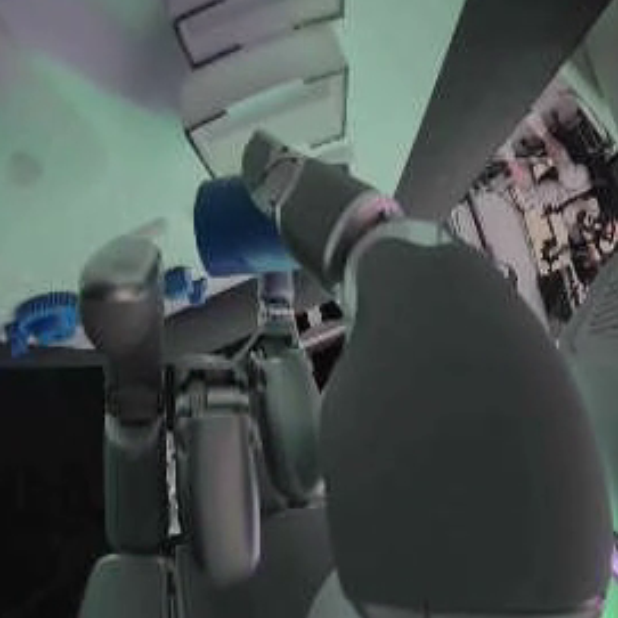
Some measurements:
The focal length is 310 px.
The camera sees the spot at (142, 83) at a depth of 9.9 cm.
From the spot at (354, 51) to the spot at (493, 14) it is 7.9 cm.
The extra depth of the spot at (427, 96) over the spot at (493, 14) is 5.2 cm.
Between the spot at (140, 14) and the spot at (158, 131), the nearer to the camera turns out to be the spot at (140, 14).
The depth at the spot at (381, 55) is 12.8 cm.
The depth of the spot at (354, 51) is 12.2 cm.
